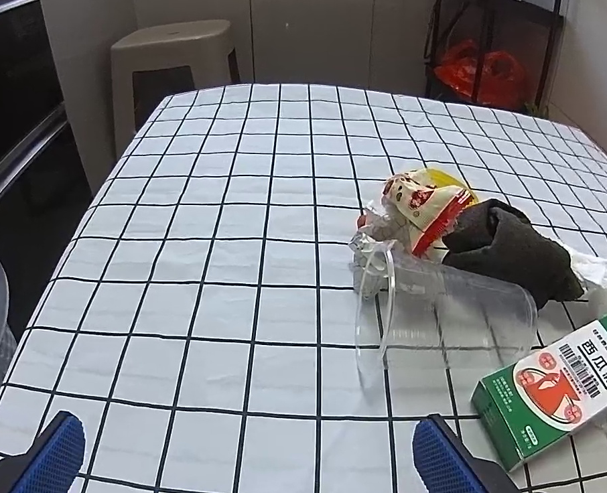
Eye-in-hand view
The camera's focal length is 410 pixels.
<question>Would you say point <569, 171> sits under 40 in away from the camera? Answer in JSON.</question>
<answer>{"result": true}</answer>
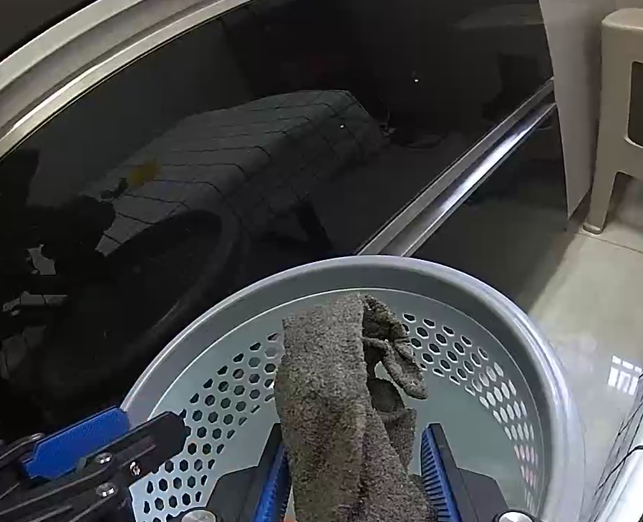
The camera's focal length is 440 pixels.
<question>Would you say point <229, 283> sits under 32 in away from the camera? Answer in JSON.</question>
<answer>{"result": true}</answer>
